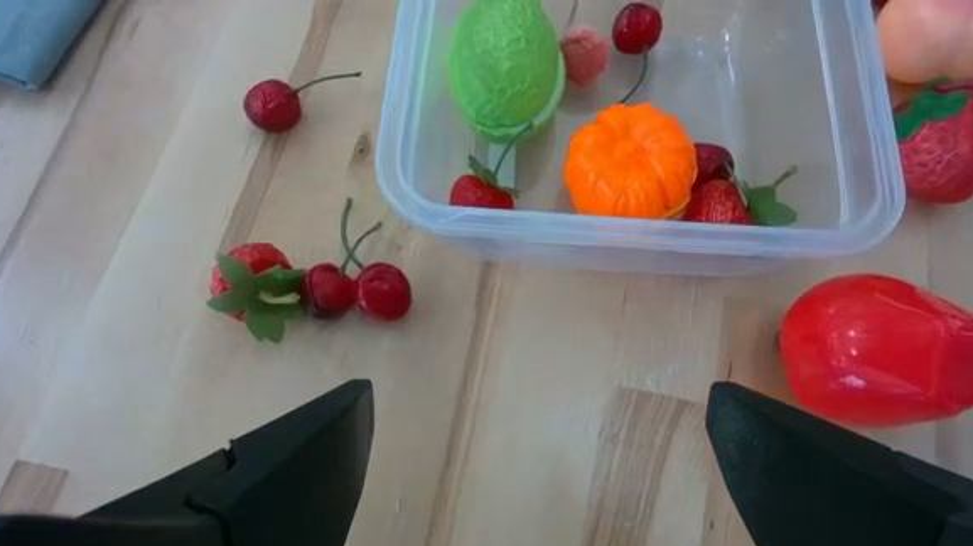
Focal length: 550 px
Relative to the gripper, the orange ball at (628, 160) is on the right.
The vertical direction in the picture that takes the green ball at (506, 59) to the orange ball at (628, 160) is down.
